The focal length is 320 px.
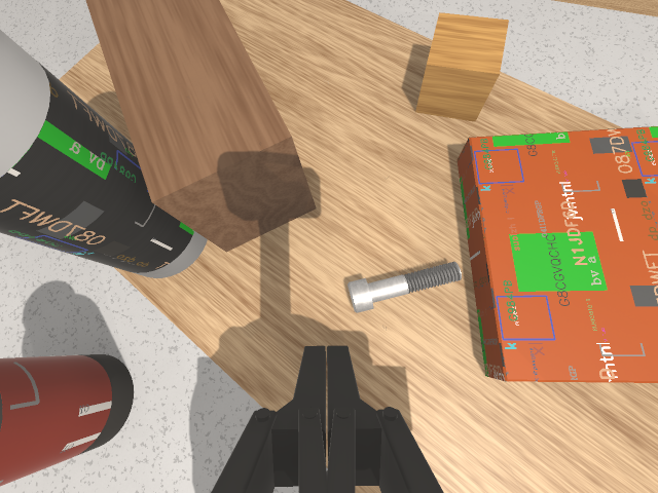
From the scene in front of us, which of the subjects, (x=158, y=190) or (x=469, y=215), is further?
(x=469, y=215)

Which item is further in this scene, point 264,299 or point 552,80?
point 552,80

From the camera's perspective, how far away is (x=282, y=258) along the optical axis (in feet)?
0.57

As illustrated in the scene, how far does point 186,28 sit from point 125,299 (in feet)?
0.46

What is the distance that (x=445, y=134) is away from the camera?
187 mm

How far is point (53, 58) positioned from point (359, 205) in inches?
10.19

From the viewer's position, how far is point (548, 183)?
149mm

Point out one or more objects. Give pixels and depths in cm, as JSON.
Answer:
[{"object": "bolt", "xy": [400, 285], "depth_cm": 15.2}, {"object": "box", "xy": [564, 254], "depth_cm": 13.9}, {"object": "bottle", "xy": [78, 178], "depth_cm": 10.1}, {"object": "block", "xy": [200, 118], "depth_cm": 12.4}]

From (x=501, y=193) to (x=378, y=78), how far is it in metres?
0.11

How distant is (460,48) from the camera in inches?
6.31

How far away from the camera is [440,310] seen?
159 mm

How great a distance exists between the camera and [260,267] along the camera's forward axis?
0.17 meters

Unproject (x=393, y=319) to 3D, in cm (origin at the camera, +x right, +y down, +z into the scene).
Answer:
(3.2, 3.7, 15.9)

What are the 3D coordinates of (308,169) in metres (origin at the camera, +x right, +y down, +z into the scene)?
(-0.012, -0.045, 0.189)

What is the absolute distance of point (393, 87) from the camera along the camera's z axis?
0.20 m

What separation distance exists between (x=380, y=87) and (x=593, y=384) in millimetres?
192

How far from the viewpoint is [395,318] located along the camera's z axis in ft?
0.52

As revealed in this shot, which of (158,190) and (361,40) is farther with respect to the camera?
(361,40)
